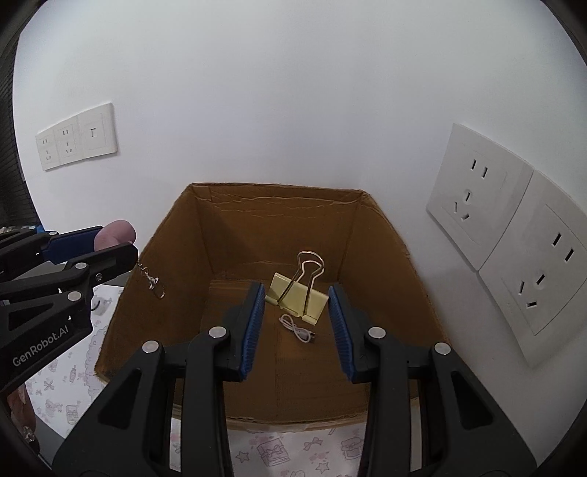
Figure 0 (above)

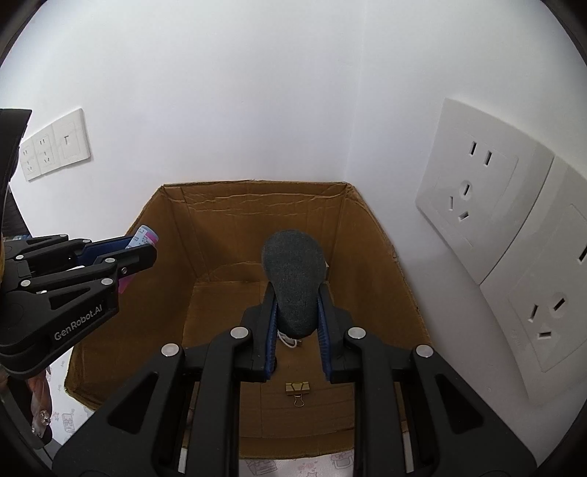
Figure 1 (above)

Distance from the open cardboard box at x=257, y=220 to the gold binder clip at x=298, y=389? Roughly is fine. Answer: Approximately 254 mm.
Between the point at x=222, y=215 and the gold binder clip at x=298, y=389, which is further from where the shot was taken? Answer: The point at x=222, y=215.
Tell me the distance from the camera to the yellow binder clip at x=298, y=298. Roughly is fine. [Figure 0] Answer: Approximately 118 mm.
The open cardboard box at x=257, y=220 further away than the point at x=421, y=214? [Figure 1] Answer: Yes.
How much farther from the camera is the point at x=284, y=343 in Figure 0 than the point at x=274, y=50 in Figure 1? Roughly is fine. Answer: 133 mm.
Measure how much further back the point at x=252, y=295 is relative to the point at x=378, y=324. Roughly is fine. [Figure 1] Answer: Approximately 177 mm.
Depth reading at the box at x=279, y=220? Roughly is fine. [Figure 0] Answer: Approximately 362 mm.
